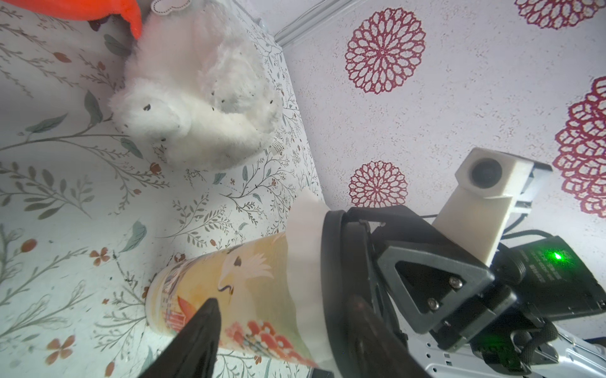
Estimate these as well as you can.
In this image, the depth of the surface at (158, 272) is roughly 0.195 m.
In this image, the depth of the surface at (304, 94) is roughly 0.725 m.
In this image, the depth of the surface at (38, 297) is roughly 0.132 m.
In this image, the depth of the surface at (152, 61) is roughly 0.183 m.
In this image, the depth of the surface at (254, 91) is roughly 0.170 m.
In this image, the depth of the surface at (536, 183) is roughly 0.151 m.
